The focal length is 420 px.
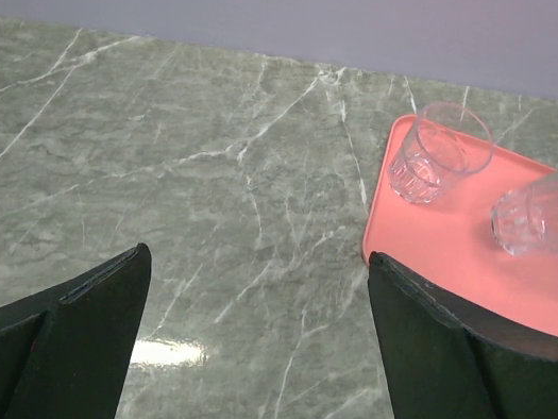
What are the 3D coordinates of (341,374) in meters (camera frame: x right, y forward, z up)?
(0.059, 0.390, -0.155)

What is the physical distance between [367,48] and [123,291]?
487 mm

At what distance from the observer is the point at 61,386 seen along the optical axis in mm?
89

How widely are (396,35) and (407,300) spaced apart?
477 millimetres

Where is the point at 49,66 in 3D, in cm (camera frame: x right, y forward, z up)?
(-26.3, 46.9, 16.4)

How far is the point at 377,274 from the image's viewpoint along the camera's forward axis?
13.8cm

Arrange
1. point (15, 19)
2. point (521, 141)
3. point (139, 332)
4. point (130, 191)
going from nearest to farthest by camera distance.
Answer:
point (139, 332) → point (130, 191) → point (15, 19) → point (521, 141)

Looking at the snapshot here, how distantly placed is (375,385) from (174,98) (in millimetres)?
374

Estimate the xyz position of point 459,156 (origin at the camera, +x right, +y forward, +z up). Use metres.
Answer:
(0.220, 0.506, 0.064)

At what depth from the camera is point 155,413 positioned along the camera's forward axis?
35.0cm

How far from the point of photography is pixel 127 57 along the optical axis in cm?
49.3

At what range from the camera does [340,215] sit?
45.8 cm

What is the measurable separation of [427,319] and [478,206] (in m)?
0.449

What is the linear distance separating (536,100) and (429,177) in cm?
27.3

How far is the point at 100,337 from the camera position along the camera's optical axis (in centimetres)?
10.8

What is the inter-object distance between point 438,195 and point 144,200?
0.321 meters

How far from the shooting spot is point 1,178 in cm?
40.8

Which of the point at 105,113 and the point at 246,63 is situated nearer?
the point at 105,113

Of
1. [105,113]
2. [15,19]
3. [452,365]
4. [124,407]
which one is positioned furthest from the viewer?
[15,19]

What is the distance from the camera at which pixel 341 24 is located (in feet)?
1.622

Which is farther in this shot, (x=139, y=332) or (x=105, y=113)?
(x=105, y=113)

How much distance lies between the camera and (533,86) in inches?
22.74

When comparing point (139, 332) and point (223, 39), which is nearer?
point (139, 332)
